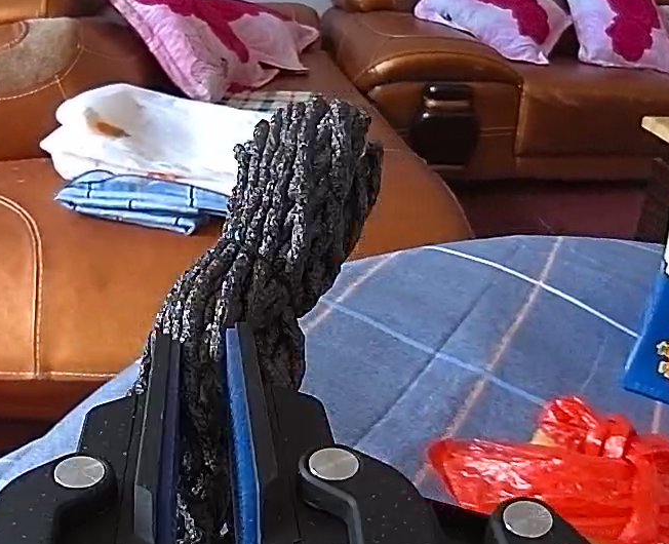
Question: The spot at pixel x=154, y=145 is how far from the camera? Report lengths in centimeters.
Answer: 94.5 centimeters

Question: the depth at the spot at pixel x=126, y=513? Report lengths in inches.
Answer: 2.9 inches

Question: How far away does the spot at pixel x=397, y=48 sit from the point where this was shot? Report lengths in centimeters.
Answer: 167.3 centimeters

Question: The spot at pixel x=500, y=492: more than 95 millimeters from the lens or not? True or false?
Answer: True

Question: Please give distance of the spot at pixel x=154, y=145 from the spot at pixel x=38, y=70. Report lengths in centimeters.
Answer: 31.7 centimeters

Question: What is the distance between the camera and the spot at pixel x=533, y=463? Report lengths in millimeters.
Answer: 196 millimeters

